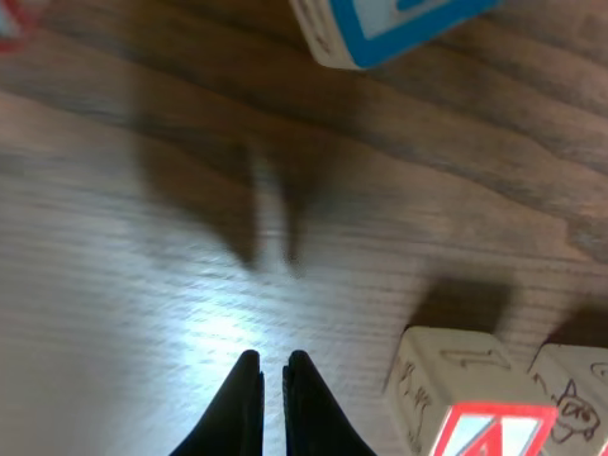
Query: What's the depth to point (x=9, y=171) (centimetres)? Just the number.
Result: 9.1
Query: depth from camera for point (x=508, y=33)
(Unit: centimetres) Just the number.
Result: 9.8
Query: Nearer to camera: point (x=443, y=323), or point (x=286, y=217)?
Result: point (x=286, y=217)
